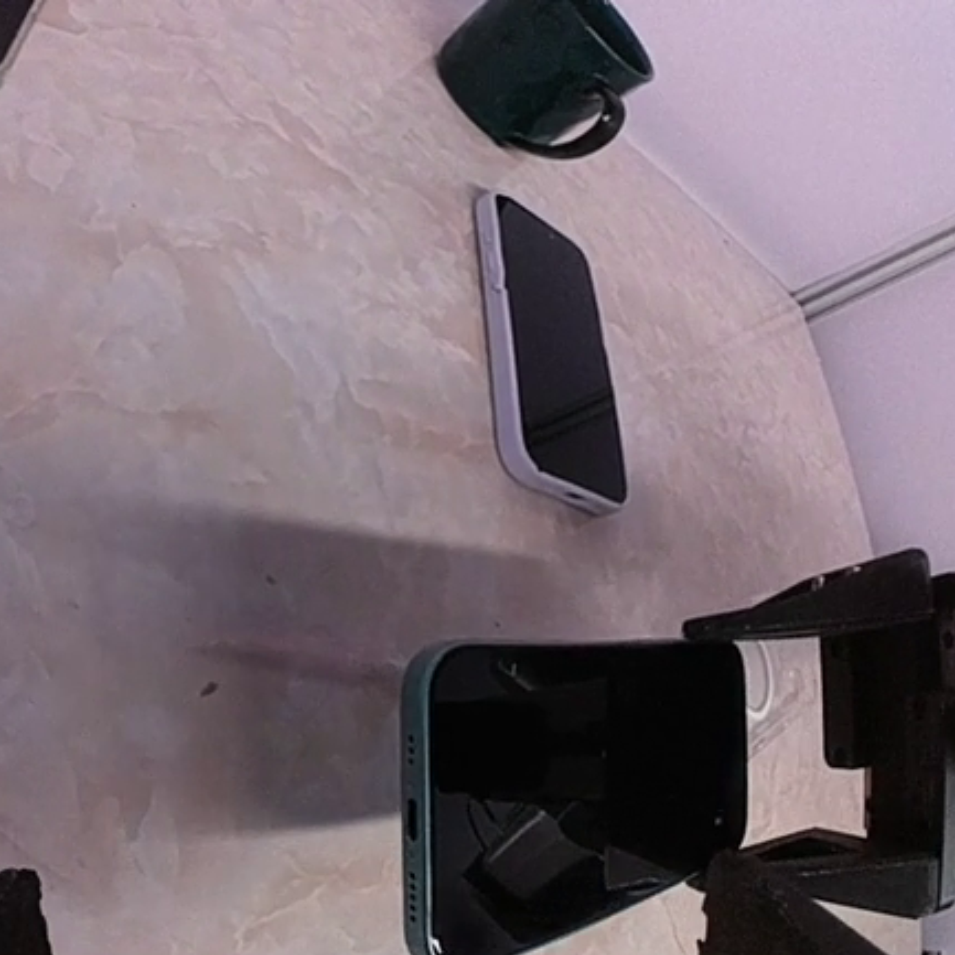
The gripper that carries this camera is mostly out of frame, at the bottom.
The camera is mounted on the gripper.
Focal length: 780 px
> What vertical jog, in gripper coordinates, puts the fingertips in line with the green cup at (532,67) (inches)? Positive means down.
-6
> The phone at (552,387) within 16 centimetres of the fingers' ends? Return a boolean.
false
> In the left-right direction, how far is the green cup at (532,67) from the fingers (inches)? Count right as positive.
3
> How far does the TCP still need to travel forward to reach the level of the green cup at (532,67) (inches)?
13
